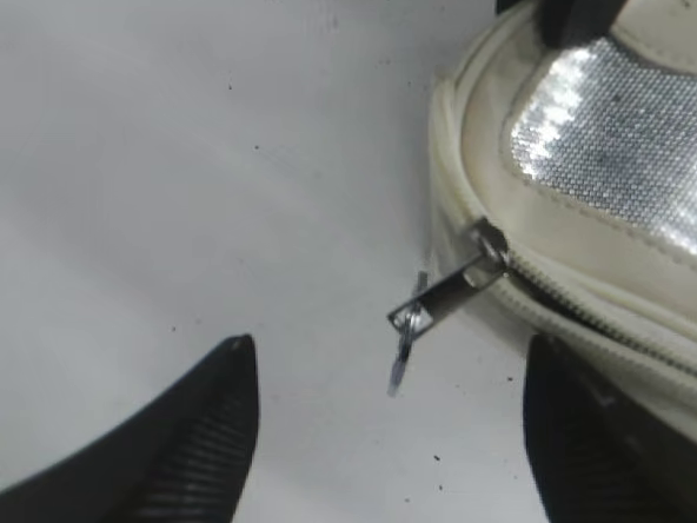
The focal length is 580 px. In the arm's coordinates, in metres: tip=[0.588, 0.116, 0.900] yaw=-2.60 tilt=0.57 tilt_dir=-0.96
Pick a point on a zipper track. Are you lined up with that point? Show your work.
Zipper track: at (566, 298)
Where the gripper would land: (398, 353)
Offset right in the image ≈ 0.036 m
Offset up in the image ≈ 0.016 m
Image right, in the arm's axes = (cos(yaw), sin(yaw)) = (cos(-2.60), sin(-2.60)) = (-0.857, -0.516)
Image up, in the arm's axes = (-sin(yaw), cos(yaw)) = (0.516, -0.857)
Move = offset right * image right + offset up * image up = 0.036 * (-0.857, -0.516) + 0.016 * (0.516, -0.857) = (-0.023, -0.032) m
New position = tip + move = (0.588, 0.116) + (-0.023, -0.032) = (0.565, 0.084) m
Length of the move = sqrt((-0.023)^2 + (-0.032)^2) = 0.039 m
Lined up (within 0.02 m)? 0.039 >= 0.02, so no
